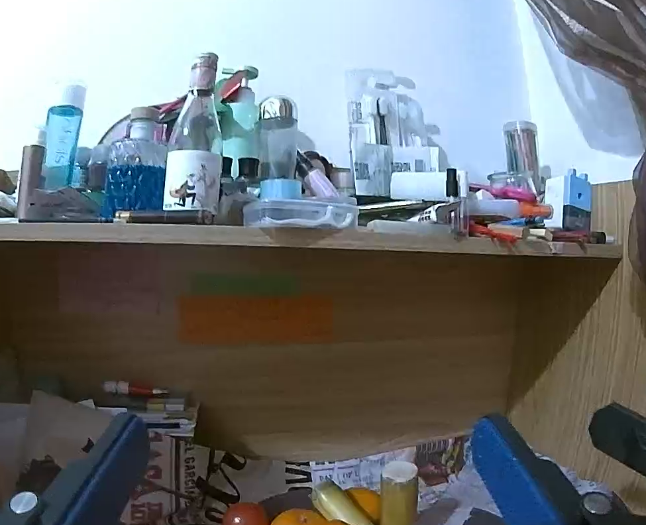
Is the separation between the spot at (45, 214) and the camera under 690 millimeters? yes
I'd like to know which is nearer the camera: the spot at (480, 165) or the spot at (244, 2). spot at (244, 2)
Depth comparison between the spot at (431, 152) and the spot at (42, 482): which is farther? spot at (431, 152)
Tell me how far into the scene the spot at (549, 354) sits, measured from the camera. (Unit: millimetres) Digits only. 532
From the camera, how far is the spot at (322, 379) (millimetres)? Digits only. 555
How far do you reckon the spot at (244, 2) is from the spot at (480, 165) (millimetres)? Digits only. 450
